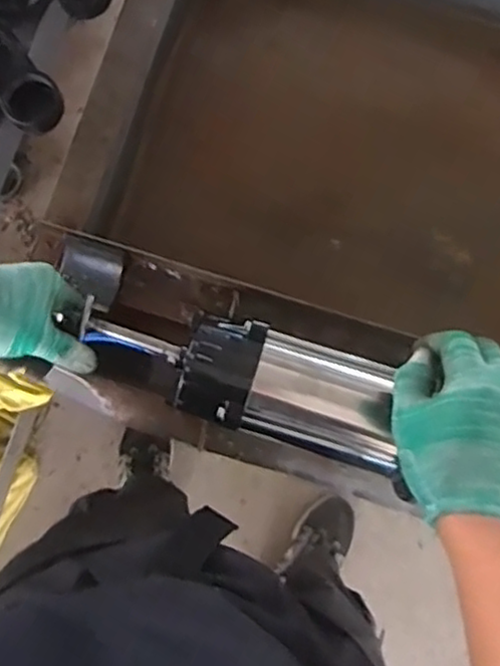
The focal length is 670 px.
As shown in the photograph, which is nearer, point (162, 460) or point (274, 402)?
point (274, 402)

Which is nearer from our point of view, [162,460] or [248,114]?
[248,114]

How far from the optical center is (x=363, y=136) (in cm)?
80.4

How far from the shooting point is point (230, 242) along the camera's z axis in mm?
822

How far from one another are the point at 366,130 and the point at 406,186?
0.086 m

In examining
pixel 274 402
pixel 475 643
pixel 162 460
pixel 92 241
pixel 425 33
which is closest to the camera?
pixel 475 643

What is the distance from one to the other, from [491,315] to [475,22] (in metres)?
0.348

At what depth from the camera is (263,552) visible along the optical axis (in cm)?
138.1

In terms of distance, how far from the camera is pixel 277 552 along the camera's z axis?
1380mm

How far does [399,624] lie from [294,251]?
2.829 feet

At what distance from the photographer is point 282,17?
2.481 feet

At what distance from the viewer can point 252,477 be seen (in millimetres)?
1392

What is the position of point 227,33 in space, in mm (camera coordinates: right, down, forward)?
(-28, -365, 780)

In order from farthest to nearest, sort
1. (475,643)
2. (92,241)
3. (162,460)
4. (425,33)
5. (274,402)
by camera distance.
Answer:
(162,460)
(425,33)
(92,241)
(274,402)
(475,643)

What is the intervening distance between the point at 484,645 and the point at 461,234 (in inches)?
20.98

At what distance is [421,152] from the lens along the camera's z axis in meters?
0.815

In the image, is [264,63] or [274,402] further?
[264,63]

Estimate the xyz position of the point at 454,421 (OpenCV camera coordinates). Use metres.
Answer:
(0.133, 0.056, 0.449)

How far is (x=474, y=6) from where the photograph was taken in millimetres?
737

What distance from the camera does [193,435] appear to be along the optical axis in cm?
63.7

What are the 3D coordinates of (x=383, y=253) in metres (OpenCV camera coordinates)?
(0.168, -0.103, 0.845)

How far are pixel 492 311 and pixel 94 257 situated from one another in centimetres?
49.3
